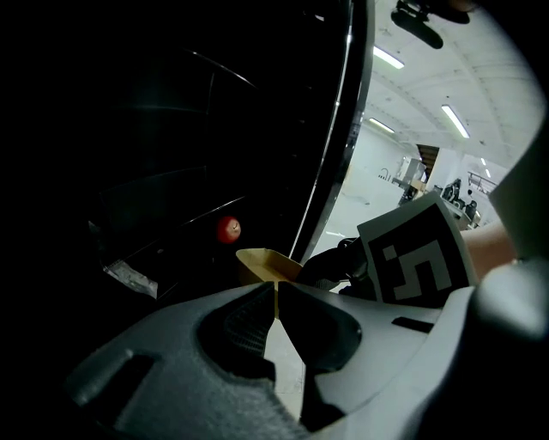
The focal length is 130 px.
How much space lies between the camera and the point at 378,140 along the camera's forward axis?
3322 millimetres

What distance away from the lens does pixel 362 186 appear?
7.952 ft

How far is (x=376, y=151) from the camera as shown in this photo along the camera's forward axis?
3.49 metres

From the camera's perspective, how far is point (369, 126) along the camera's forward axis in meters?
3.28

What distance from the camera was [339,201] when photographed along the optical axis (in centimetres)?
194.1

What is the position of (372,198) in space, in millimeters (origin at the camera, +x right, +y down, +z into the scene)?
(1896, -403, 2147)

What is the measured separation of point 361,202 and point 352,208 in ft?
2.07

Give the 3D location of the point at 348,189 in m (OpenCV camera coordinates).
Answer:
(1.712, -0.681, 2.727)

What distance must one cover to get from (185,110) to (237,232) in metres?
0.33

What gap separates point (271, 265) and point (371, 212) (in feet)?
7.76

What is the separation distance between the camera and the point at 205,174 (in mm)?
338

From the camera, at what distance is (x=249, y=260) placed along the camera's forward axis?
0.856ft

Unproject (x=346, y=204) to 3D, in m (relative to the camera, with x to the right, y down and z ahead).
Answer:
(1.176, -0.241, 1.945)

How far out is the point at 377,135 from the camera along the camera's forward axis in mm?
3263

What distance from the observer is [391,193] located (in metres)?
2.03
